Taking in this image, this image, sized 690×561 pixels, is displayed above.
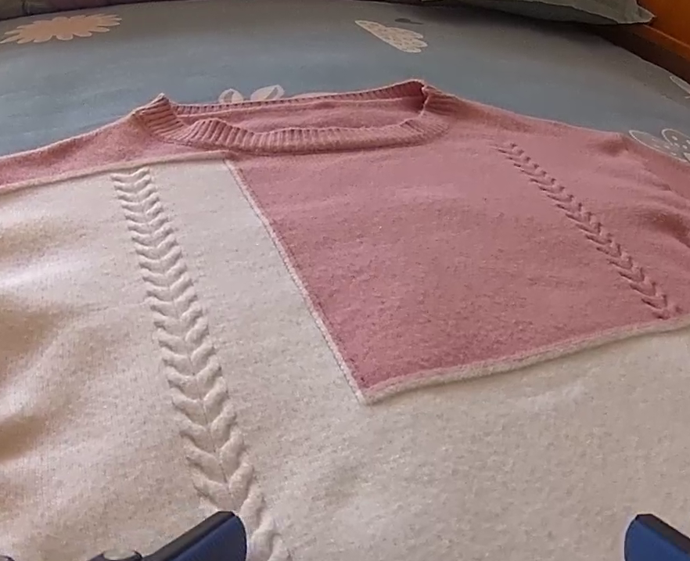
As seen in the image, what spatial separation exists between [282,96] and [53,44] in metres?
0.318

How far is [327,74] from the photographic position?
1.595 feet

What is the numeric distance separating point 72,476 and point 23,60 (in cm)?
50.3

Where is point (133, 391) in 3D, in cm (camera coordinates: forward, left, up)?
(19.1, 7.4, -3.6)

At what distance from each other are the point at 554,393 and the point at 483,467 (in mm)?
51

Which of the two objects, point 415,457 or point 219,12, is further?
point 219,12

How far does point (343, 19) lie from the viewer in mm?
686

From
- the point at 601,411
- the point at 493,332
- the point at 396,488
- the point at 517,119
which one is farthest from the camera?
the point at 517,119

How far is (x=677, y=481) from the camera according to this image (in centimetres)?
18.1

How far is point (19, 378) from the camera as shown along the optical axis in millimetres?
189

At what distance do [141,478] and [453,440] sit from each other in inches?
4.03

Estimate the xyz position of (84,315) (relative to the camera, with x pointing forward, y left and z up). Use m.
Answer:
(0.215, 0.103, -0.010)

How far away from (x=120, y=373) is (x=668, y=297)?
0.866 feet

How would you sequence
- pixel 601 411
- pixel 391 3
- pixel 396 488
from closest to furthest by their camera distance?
pixel 396 488 < pixel 601 411 < pixel 391 3

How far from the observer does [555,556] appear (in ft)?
0.506

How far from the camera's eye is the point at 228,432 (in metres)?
0.182

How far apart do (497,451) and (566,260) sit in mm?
140

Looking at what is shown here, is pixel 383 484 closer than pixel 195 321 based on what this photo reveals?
Yes

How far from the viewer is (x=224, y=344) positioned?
214 mm

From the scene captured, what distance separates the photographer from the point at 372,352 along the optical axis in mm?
215

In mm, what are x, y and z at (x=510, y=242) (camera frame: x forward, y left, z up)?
(292, -84, 21)

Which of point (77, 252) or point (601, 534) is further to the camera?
point (77, 252)

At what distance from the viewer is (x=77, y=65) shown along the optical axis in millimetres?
482
